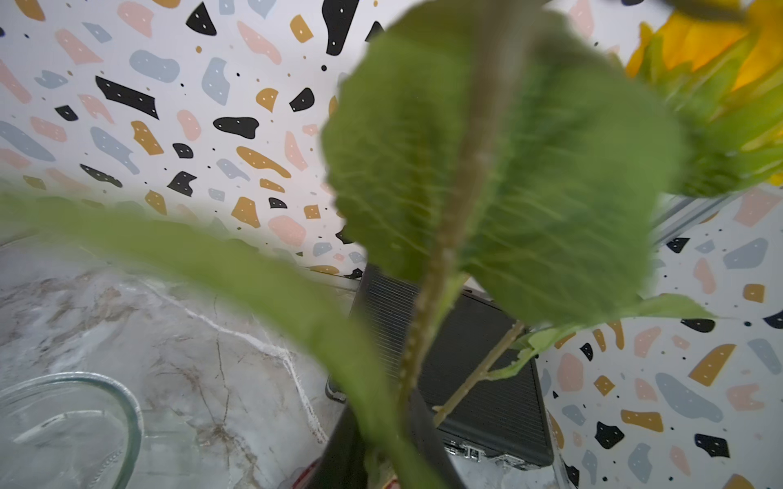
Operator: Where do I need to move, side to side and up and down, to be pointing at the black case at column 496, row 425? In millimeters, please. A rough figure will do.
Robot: right 137, down 257
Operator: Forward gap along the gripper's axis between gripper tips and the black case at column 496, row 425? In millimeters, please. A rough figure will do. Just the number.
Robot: 152
